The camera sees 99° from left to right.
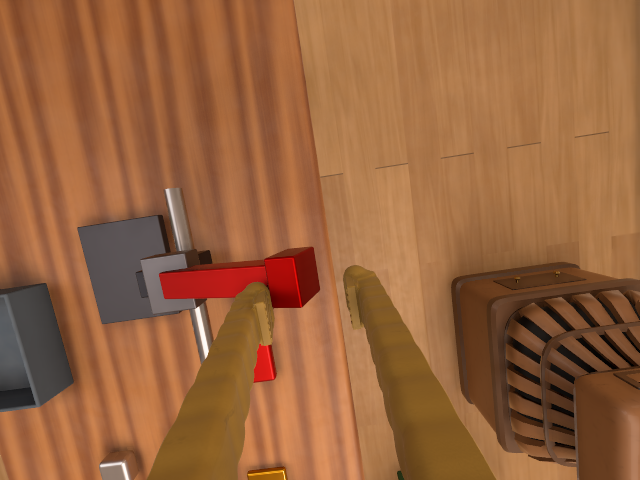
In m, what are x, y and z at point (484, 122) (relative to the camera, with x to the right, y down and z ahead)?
(0.688, -0.492, 1.151)

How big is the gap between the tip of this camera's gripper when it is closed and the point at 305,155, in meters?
0.264

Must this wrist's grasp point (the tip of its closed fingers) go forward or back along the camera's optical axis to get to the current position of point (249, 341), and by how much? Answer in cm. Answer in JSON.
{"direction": "back", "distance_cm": 7.0}

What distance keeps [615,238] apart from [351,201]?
1.165m

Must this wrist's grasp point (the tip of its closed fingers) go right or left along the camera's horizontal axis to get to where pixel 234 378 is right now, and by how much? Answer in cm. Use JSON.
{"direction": "left", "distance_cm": 2.7}

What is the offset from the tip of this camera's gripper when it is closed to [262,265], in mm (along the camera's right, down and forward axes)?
(-39, -28, 2)

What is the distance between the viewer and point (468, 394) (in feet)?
3.946

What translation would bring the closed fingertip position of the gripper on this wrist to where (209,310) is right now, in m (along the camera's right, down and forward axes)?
(-0.173, 0.067, 0.227)

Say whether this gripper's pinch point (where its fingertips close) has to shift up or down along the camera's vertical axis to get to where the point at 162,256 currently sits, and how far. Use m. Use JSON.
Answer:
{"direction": "up", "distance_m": 0.032}

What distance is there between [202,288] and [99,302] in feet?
1.017

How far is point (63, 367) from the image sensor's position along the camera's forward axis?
459mm

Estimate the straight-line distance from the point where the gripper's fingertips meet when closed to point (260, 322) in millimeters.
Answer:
49

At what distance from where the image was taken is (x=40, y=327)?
17.05 inches

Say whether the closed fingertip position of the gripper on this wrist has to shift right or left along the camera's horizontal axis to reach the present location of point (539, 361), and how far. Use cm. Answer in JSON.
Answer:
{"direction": "right", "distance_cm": 66.3}

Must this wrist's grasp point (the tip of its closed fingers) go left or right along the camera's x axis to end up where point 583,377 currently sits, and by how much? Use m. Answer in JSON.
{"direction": "right", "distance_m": 0.634}

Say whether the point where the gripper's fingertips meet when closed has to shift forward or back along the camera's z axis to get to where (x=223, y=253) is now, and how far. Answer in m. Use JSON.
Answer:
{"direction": "forward", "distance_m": 0.214}

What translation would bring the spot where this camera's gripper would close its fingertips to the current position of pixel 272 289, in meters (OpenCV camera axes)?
(-0.029, -0.009, -0.008)

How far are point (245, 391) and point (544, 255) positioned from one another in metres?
1.498

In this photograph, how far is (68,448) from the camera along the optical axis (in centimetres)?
49.1

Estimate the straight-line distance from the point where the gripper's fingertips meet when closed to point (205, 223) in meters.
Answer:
0.281
